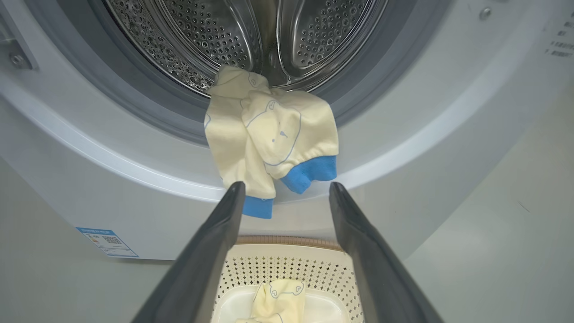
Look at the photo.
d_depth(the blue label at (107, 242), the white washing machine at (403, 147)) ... 0.107 metres.
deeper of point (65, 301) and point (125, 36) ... Point (65, 301).
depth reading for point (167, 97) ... 0.233 metres.
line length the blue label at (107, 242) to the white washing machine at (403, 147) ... 0.464 metres.
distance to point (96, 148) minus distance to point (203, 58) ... -0.282 metres.
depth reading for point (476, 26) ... 0.169 metres.
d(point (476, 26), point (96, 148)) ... 0.381 metres.
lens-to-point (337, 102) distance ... 0.215 metres.
